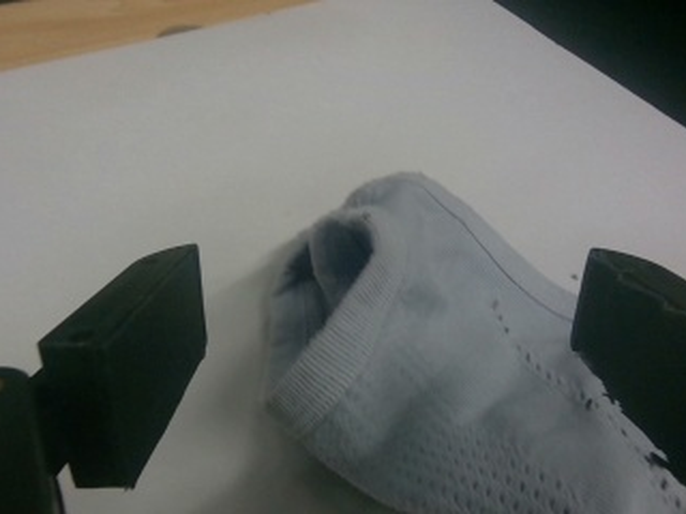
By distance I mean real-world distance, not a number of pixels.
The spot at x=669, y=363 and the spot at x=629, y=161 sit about twenty-eight centimetres from each other.
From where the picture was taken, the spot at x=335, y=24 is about thirty-three centimetres away.
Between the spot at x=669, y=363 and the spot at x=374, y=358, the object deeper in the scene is the spot at x=374, y=358.
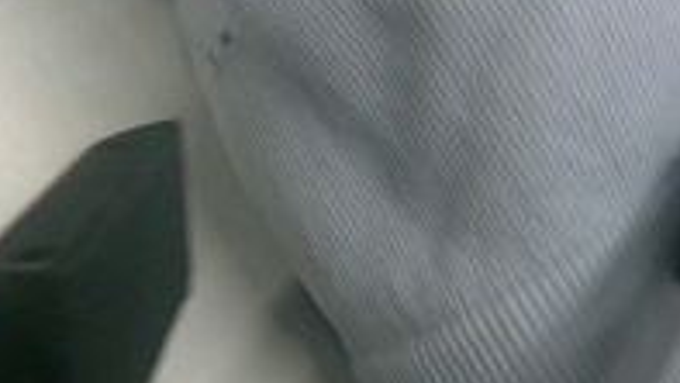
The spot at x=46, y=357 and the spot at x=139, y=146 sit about three centimetres from each other.
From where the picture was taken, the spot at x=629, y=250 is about ten centimetres away.
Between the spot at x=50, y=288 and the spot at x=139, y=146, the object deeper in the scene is the spot at x=139, y=146.
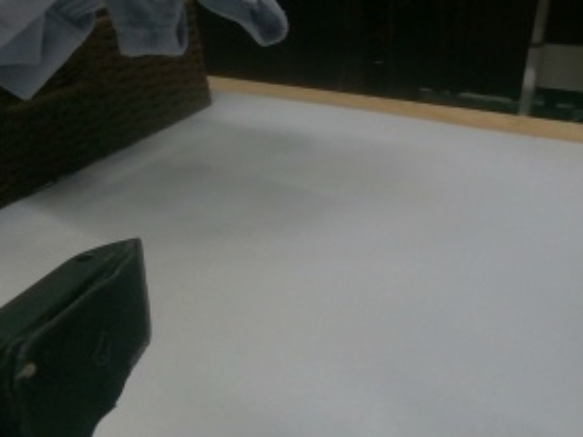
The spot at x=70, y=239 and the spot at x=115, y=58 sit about twenty centimetres from each other.
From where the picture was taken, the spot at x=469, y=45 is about two hundred centimetres away.
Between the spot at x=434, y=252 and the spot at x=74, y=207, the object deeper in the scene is the spot at x=74, y=207.
